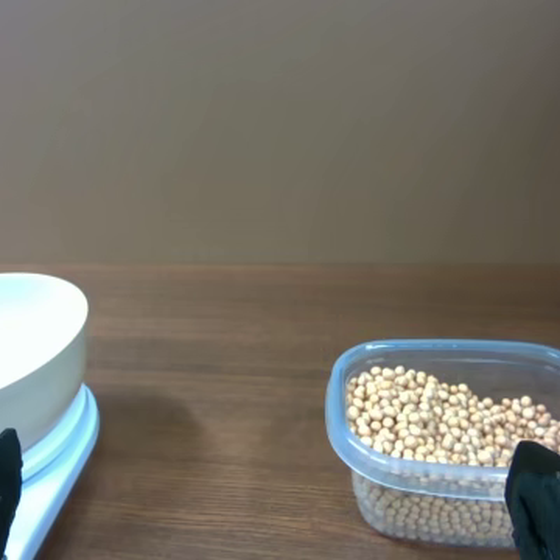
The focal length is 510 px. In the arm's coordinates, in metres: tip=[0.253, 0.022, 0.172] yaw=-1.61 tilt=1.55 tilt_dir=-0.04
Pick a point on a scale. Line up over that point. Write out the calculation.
Scale: at (55, 459)
Going straight down, the gripper lands: below the picture
Gap right in the picture ≈ -0.138 m
Gap up in the picture ≈ 0.163 m
Picture right, in the arm's axes = (cos(yaw), sin(yaw)) = (cos(-1.61), sin(-1.61)) = (-0.039, -0.999)
Picture up, in the arm's axes = (-sin(yaw), cos(yaw)) = (0.999, -0.039)
Move = gap right * picture right + gap up * picture up = -0.138 * (-0.039, -0.999) + 0.163 * (0.999, -0.039) = (0.168, 0.132) m
Target = tip + move = (0.253, 0.022) + (0.168, 0.132) = (0.421, 0.154) m
Length of the move = sqrt(0.168^2 + 0.132^2) = 0.214 m
Lined up before the move (within 0.02 m)? 0.214 >= 0.02, so no
